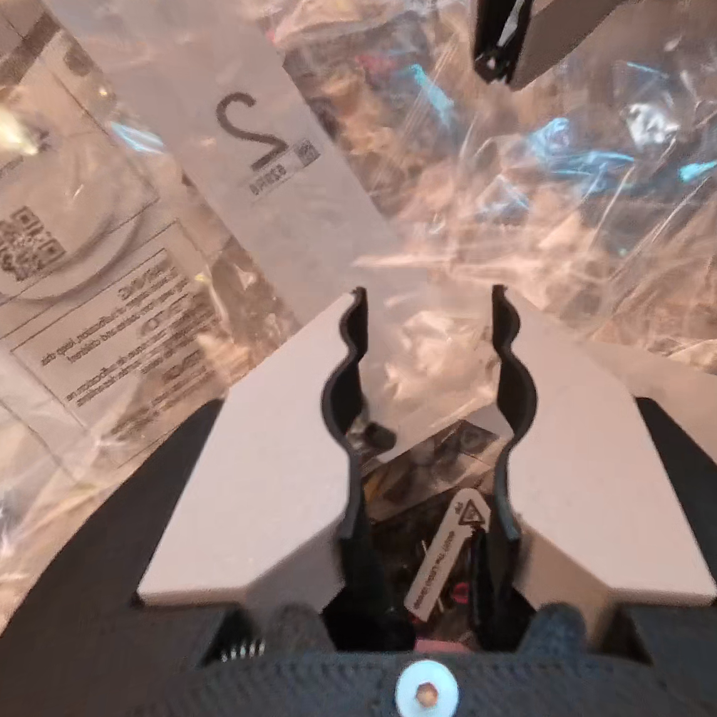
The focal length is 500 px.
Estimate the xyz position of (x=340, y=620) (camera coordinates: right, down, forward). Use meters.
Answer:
(-0.003, 0.075, 0.151)

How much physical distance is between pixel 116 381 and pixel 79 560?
105 millimetres

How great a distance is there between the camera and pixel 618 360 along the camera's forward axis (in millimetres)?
139

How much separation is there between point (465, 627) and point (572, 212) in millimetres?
143

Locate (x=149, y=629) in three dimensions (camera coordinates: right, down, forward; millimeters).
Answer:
(-23, 31, 64)

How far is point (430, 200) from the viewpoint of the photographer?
188 millimetres

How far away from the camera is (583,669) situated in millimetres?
49

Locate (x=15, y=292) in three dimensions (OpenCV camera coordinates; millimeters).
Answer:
(-94, -20, 159)

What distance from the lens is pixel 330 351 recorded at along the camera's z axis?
0.108 metres

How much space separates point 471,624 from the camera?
13.9 centimetres

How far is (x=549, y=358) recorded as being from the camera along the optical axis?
0.099 metres

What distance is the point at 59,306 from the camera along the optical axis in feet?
0.527

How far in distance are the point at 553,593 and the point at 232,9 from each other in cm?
15.0

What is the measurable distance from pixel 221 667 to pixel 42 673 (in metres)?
0.021

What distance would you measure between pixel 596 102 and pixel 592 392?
15.6 cm

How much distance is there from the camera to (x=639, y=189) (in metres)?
0.172

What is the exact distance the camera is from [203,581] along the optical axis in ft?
0.222
